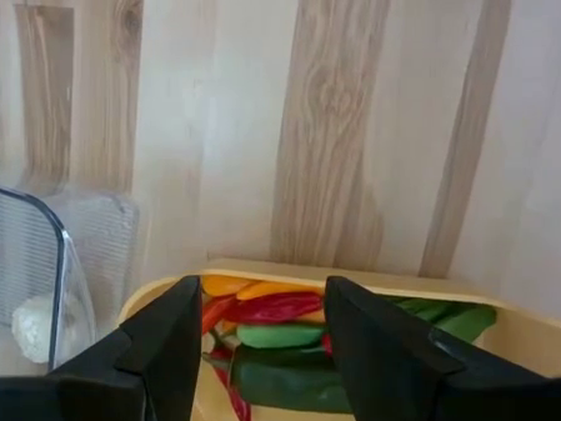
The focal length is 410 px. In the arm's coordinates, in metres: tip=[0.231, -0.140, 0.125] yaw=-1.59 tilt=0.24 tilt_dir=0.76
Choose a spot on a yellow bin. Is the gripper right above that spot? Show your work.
Yellow bin: pixel (537, 341)
Spot straight below the gripper: (282, 219)
Gap right in the picture ≈ 0.117 m
Gap up in the picture ≈ -0.046 m
Picture right, in the arm's axes = (cos(yaw), sin(yaw)) = (cos(-1.59), sin(-1.59)) = (-0.019, -1.000)
Picture up, in the arm's axes = (-sin(yaw), cos(yaw)) = (1.000, -0.019)
Move = gap right · picture right + gap up · picture up = 0.117 · (-0.019, -1.000) + (-0.046) · (1.000, -0.019) = (-0.048, -0.116) m
Goal = tip + move = (0.231, -0.140) + (-0.048, -0.116) = (0.183, -0.256) m
Distance to move = √((-0.048)² + (-0.116)²) = 0.126 m
Lined up (within 0.02 m)? 0.126 ≥ 0.02, so no
